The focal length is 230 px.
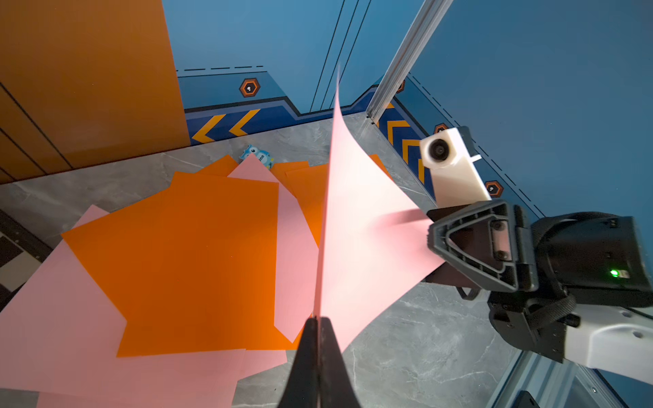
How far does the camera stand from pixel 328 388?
0.202 ft

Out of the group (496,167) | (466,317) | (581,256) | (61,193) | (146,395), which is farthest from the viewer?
(496,167)

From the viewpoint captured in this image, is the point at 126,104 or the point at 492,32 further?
the point at 492,32

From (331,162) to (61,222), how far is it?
19.11 inches

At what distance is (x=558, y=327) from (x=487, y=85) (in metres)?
0.514

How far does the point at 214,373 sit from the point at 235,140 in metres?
0.433

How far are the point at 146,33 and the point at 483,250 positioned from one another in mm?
486

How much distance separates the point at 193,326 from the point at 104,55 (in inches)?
15.40

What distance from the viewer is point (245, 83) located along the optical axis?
47.8cm

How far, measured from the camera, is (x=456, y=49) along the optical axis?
57.1 cm

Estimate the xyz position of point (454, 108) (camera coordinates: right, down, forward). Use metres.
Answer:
(0.363, -0.231, 0.613)

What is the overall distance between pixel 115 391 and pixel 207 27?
19.73 inches

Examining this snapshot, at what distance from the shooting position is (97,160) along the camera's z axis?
43.4 centimetres

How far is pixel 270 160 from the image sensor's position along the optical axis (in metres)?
0.530

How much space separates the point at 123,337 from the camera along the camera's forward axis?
319 mm

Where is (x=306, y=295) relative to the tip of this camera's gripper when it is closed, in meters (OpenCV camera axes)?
(-0.025, 0.115, 0.329)

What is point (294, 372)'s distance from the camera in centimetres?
6.7

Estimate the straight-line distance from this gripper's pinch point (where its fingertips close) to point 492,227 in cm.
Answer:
16.8

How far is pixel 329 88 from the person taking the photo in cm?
62.7

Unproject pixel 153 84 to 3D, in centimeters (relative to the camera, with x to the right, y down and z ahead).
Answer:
(-28.0, -18.4, 38.5)

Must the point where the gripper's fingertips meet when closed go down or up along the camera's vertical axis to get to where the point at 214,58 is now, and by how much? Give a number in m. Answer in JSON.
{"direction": "up", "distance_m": 0.287}

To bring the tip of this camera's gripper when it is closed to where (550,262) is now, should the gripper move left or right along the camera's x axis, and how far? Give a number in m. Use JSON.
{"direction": "right", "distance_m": 0.194}

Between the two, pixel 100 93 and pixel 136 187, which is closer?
pixel 100 93

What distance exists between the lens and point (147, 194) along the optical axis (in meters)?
0.423

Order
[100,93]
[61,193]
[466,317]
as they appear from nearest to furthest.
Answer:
[100,93] → [61,193] → [466,317]

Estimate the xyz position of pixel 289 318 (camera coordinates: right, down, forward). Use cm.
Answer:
(-5.1, 19.1, 39.6)

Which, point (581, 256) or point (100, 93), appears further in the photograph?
point (100, 93)
